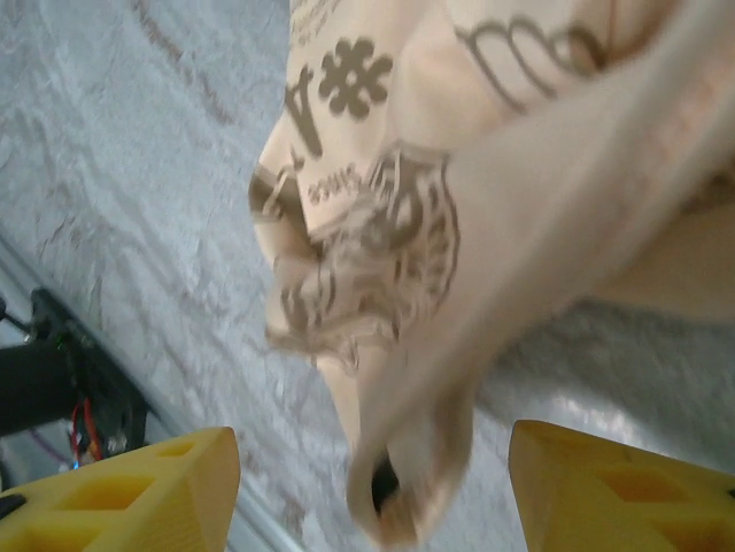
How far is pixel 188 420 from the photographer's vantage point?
25.0 centimetres

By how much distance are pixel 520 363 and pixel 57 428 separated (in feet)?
1.429

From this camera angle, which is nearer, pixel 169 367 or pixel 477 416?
pixel 477 416

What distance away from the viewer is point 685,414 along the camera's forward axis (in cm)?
10.0

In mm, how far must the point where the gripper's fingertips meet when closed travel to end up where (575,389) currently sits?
57

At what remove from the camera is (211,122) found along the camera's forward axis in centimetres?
20.3

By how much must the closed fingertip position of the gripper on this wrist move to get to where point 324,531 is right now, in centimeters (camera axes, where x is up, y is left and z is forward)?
(-7.1, 2.0, 9.2)

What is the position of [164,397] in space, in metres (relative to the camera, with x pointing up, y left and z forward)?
(-0.072, 0.122, 0.266)

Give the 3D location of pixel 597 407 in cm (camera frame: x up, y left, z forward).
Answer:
(-3.3, -5.7, 11.2)

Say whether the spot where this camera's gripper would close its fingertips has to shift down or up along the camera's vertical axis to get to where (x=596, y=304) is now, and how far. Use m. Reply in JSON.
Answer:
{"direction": "up", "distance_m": 0.029}

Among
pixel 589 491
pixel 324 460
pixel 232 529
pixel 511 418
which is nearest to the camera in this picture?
pixel 589 491

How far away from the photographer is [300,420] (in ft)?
0.611

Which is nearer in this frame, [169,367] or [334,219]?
[334,219]

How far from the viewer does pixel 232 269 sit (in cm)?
20.5

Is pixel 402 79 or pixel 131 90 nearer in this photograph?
pixel 402 79

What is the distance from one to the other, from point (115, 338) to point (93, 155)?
123 mm

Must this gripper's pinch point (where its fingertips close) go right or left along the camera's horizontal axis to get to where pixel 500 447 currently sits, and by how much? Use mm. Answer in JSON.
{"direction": "right", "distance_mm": 37}

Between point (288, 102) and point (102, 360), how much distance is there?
25.9 centimetres

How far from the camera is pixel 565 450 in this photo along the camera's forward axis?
76 mm

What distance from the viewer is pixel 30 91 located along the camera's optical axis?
1.181ft

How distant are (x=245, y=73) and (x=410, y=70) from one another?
0.110m

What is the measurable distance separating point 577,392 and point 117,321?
287 mm

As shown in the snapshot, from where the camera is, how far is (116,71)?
0.849 ft

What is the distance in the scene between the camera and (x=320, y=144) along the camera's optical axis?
5.41 inches

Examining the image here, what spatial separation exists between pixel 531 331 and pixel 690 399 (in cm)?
3.8

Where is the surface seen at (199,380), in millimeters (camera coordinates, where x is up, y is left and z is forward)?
(-55, 90, 237)

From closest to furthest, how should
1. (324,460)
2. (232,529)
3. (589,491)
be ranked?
(589,491) → (324,460) → (232,529)
